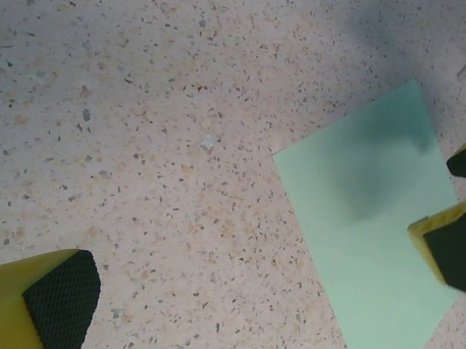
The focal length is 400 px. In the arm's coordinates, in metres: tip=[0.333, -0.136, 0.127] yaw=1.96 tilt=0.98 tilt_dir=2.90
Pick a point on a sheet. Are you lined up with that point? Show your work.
Sheet: pixel (372, 217)
Going straight down, the gripper lands at: (119, 250)
Offset right in the image ≈ 0.184 m
Offset up in the image ≈ 0.019 m
Image right, in the arm's axes = (cos(yaw), sin(yaw)) = (cos(1.96), sin(1.96)) = (-0.379, 0.925)
Image up, in the arm's axes = (-sin(yaw), cos(yaw)) = (-0.925, -0.379)
Move = offset right × image right + offset up × image up = 0.184 × (-0.379, 0.925) + 0.019 × (-0.925, -0.379) = (-0.087, 0.163) m
New position = tip + move = (0.333, -0.136) + (-0.087, 0.163) = (0.246, 0.027) m
Length of the move = √((-0.087)² + 0.163²) = 0.185 m
Lined up (within 0.02 m)? 0.185 ≥ 0.02, so no
